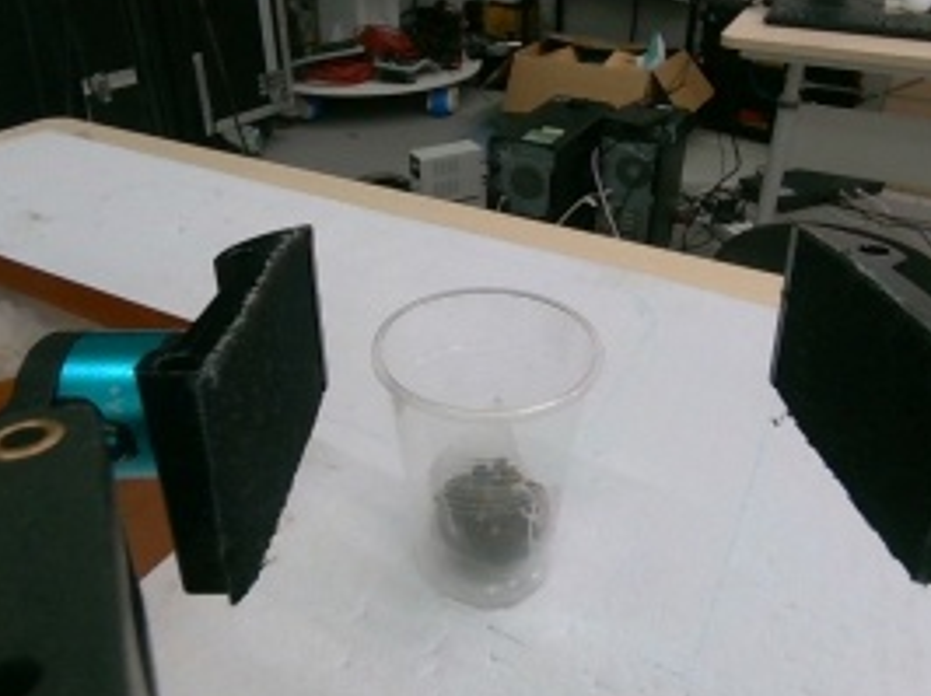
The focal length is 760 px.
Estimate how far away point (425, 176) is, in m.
2.11
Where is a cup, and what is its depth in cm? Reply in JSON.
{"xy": [488, 354], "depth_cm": 26.2}
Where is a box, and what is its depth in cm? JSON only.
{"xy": [565, 68], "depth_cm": 258.0}
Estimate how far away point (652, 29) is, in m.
3.16
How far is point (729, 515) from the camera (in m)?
0.30
